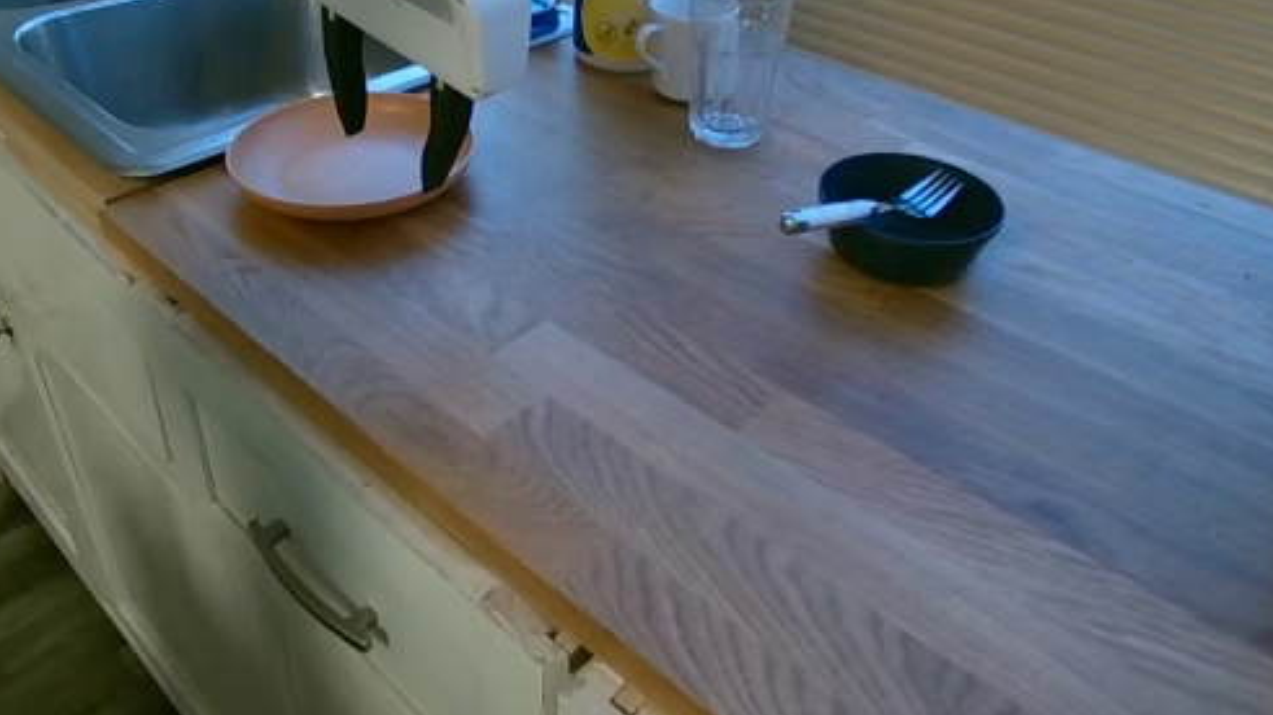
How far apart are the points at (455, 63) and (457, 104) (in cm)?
4.3
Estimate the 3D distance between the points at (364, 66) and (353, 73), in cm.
0.9
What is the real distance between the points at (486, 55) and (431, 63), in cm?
5.3
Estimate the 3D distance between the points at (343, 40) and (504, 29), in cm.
15.5
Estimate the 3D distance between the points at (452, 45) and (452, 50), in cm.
0.3
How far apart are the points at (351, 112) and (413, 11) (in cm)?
13.2
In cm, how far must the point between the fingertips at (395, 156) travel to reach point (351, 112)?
4.4
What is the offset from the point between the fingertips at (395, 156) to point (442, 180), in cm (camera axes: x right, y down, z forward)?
3.5, 1.7, -3.0
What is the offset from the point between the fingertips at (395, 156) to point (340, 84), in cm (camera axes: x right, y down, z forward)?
-3.6, -4.9, -0.6
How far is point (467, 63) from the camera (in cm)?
57.7
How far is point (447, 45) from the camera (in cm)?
58.5
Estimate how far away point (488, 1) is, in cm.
54.9
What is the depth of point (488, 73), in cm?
56.9
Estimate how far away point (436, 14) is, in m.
0.582
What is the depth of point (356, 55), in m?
0.681
